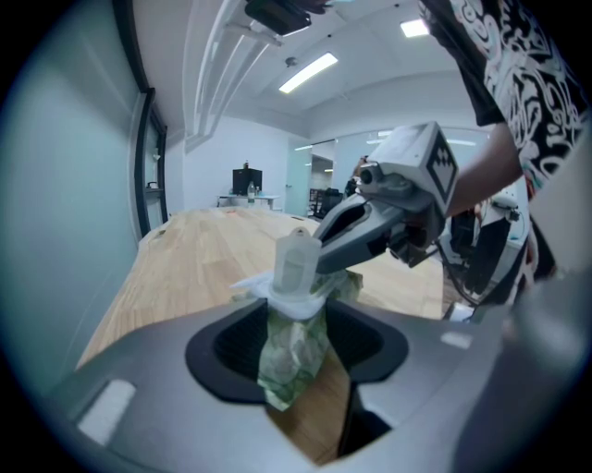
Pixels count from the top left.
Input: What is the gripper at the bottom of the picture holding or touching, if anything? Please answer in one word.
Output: Package
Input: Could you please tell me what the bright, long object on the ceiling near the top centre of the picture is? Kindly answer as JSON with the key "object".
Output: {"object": "ceiling light"}
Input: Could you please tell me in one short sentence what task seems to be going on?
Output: A person with a second handheld gripper seems to be handling a packaged item together with this gripper above a wooden table.
Input: Looking at this photo, is the spot at (298,277) or the wooden table at (200,254) farther from where the picture was taken?
Output: the wooden table
Input: How far away from the viewer does the spot at (403,217) sit in feet?
Output: 0.3 feet
